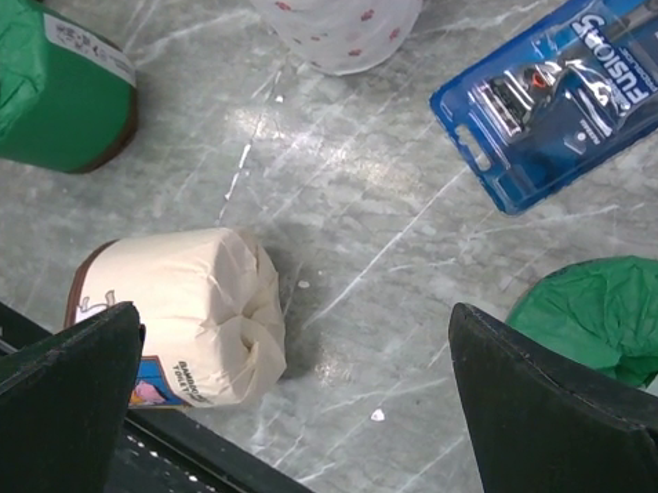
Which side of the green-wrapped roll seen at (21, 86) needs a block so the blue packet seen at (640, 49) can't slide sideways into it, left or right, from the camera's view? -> right
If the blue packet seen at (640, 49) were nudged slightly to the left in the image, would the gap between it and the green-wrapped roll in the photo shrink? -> yes
